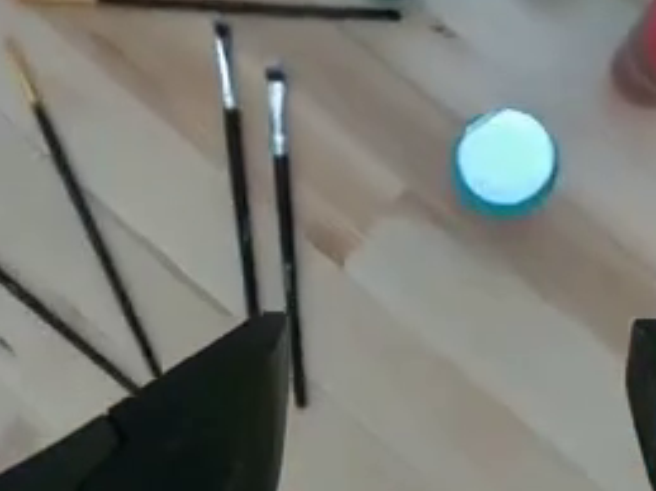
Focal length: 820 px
I want to know how far the point at (x=490, y=484) is from the camera. Measure in inches. Format: JSON
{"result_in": 13.0}
I want to know how far the point at (x=153, y=289) is from the camera. Measure in inches. Format: JSON
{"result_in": 14.1}
I want to know how far the point at (x=300, y=274) is from the camera. Measure in inches. Format: JSON
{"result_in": 13.6}
I want to know how far the point at (x=264, y=51) is from the camera. Measure in inches. Format: JSON
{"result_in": 13.6}
I want to know how far the point at (x=26, y=444) is from the camera. Measure in inches. Format: JSON
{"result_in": 14.6}
I want to know how far the point at (x=383, y=148) is from the camera. Measure in inches. Format: JSON
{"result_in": 13.2}
Please determine how far apart the point at (x=383, y=148) and the point at (x=264, y=51) are. Measure in inches. Format: JSON
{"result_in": 2.6}
